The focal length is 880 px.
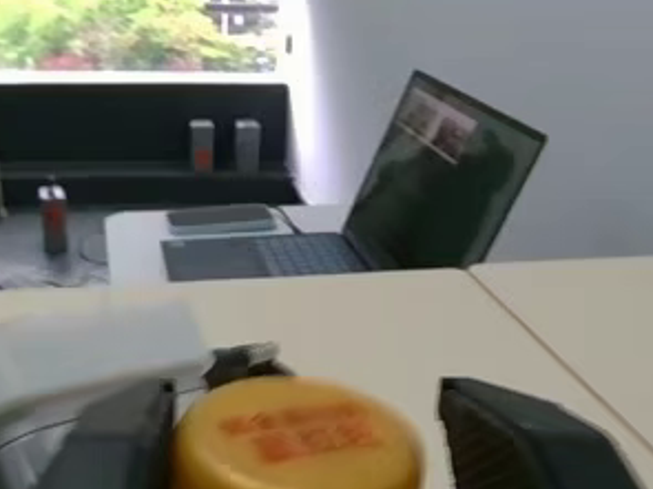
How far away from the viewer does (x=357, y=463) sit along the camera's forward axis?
0.274 feet

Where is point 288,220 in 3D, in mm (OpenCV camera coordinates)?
(-49, -28, 1131)

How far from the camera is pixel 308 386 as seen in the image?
95mm

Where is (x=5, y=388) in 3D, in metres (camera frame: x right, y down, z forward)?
(-0.047, 0.021, 0.122)

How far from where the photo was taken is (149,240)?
1042 mm

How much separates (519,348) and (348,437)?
0.53 metres

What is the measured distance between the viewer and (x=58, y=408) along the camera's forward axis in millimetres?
123

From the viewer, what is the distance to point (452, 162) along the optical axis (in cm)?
99.2

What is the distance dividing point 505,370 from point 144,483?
1.664 ft

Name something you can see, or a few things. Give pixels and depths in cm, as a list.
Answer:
- cap [297,456]: 8.3 cm

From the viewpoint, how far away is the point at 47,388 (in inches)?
4.83

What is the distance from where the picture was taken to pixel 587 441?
7.8 centimetres

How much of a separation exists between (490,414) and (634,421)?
46.5 cm

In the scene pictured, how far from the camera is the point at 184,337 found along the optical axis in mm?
142
